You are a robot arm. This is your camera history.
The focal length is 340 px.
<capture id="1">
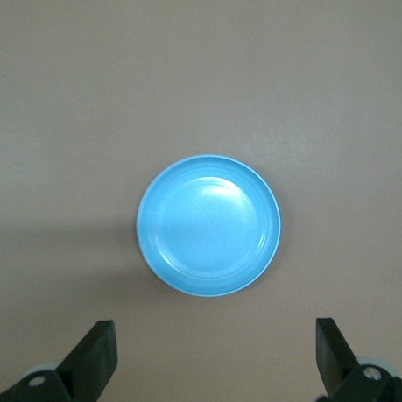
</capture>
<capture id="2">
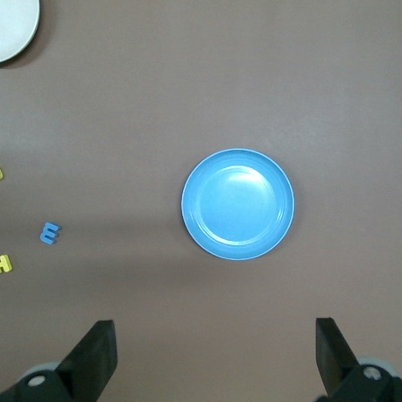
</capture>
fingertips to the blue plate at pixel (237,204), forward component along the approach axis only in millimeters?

448 millimetres

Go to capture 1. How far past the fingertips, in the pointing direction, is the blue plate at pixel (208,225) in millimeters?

330 millimetres

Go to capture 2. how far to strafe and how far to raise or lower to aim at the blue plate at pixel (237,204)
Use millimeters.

Right: 12 millimetres, up: 0 millimetres

